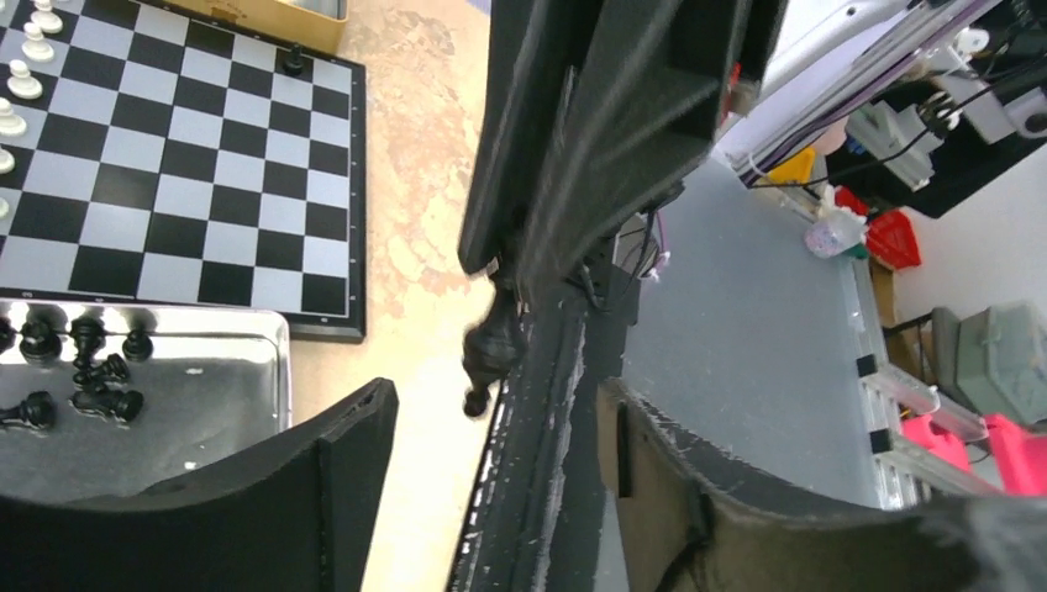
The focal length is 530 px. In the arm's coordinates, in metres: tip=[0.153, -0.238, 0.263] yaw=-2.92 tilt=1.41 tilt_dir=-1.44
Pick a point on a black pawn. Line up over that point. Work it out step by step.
Black pawn: pixel (31, 413)
Going straight down, the gripper lands at: (332, 519)
Error right in the image ≈ -0.164 m
Error up in the image ≈ 0.039 m
Image right, in the arm's axes = (cos(yaw), sin(yaw)) = (cos(-2.92), sin(-2.92)) = (-0.976, -0.220)
Image up, in the arm's axes = (-sin(yaw), cos(yaw)) = (0.220, -0.976)
Move = error right × image right + error up × image up = -0.164 × (-0.976, -0.220) + 0.039 × (0.220, -0.976) = (0.169, -0.002) m
New position = tip + move = (0.153, -0.238) + (0.169, -0.002) = (0.322, -0.240) m
Distance to move = √(0.169² + (-0.002)²) = 0.169 m
Lined up before moving (within 0.02 m)? 0.169 ≥ 0.02, so no
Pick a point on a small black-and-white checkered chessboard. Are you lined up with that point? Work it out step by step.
Small black-and-white checkered chessboard: pixel (183, 184)
Going straight down, the gripper lands at: (332, 519)
Error right in the image ≈ -0.145 m
Error up in the image ≈ 0.205 m
Image right, in the arm's axes = (cos(yaw), sin(yaw)) = (cos(-2.92), sin(-2.92)) = (-0.976, -0.220)
Image up, in the arm's axes = (-sin(yaw), cos(yaw)) = (0.220, -0.976)
Move = error right × image right + error up × image up = -0.145 × (-0.976, -0.220) + 0.205 × (0.220, -0.976) = (0.187, -0.168) m
New position = tip + move = (0.153, -0.238) + (0.187, -0.168) = (0.340, -0.406) m
Distance to move = √(0.187² + (-0.168)²) = 0.251 m
Lined up (within 0.02 m)? 0.251 ≥ 0.02, so no
